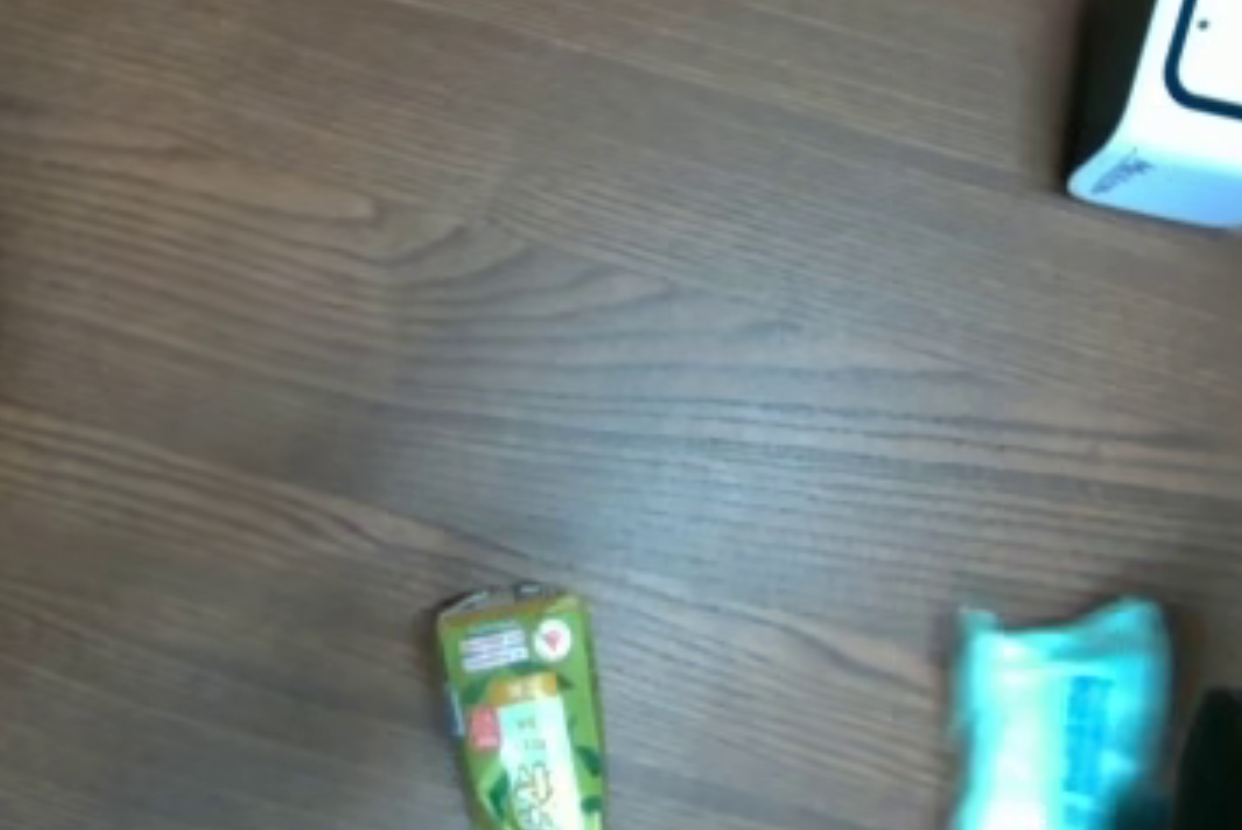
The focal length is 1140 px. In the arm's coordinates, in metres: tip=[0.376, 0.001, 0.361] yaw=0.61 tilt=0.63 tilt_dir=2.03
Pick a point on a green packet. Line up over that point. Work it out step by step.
Green packet: pixel (512, 628)
Spot straight below the gripper: (459, 589)
Offset right in the picture ≈ 0.019 m
Offset up in the picture ≈ -0.012 m
Picture right, in the arm's axes = (cos(yaw), sin(yaw)) = (cos(0.61), sin(0.61)) = (0.820, 0.573)
Picture up, in the arm's axes = (-sin(yaw), cos(yaw)) = (-0.573, 0.820)
Move = offset right · picture right + offset up · picture up = 0.019 · (0.820, 0.573) + (-0.012) · (-0.573, 0.820) = (0.022, 0.001) m
New position = tip + move = (0.376, 0.001) + (0.022, 0.001) = (0.398, 0.002) m
Length of the move = √(0.022² + 0.001²) = 0.022 m
Lined up before the move (within 0.02 m)? 0.022 ≥ 0.02, so no
